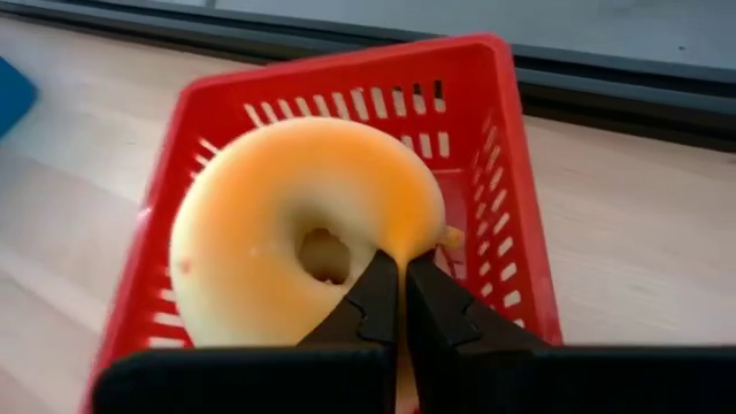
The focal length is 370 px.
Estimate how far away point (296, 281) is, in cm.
10.6
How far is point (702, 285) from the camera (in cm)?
12.0
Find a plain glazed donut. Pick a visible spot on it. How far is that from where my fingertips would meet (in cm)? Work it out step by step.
Where the fingertips would meet: at (402, 268), depth ≈ 10.9 cm
Plain glazed donut: at (315, 178), depth ≈ 11.2 cm
Forward = object depth - fingertip depth = 11.2 - 10.9 = 0.3 cm
Right of the fingertips ≈ -2.6 cm
Down from the fingertips ≈ -2.6 cm
Distance = √(forward² + right² + down²) = √(0.3² + (-2.6)² + (-2.6)²) = 3.7 cm
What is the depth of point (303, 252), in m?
0.118
